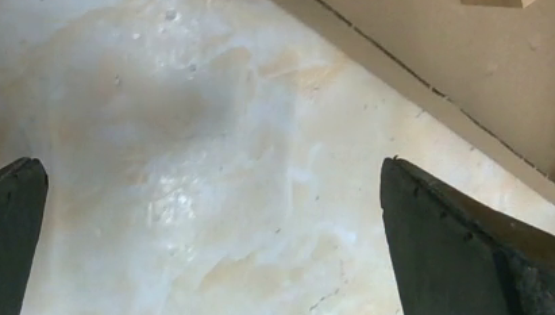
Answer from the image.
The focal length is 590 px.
What is the depth value of the surface at (131, 310)?
A: 11.1 inches
B: 26.6 inches
C: 17.2 inches
D: 7.1 inches
D

closer to camera: the surface at (46, 222) or the surface at (454, 96)?
A: the surface at (46, 222)
B: the surface at (454, 96)
A

More than 5 inches between the camera and the surface at (439, 166)?
A: Yes
B: No
A

The surface at (95, 291) — depth?
A: 6.8 inches
B: 3.2 inches
A

What's the range from the camera to the surface at (161, 256)?
A: 3.5 inches
B: 1.7 inches
C: 7.1 inches
C

Give me the range from the camera to the surface at (361, 185).
A: 17.6 inches
B: 8.6 inches
B

